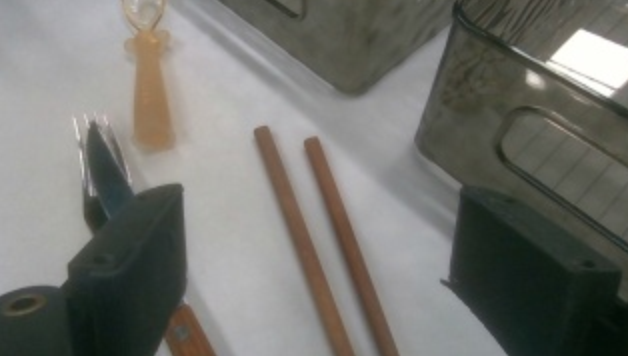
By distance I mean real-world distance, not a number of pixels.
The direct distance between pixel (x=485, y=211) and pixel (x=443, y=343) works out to 9.8 cm.
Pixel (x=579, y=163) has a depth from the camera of 20.2 cm.
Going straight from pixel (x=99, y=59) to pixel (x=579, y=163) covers 25.9 cm.
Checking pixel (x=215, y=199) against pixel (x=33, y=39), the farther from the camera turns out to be pixel (x=33, y=39).
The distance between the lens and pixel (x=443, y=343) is 16.9 cm.
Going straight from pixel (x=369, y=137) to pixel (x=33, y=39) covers 21.9 cm.
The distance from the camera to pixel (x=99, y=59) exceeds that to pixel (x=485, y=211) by 16.0 cm.
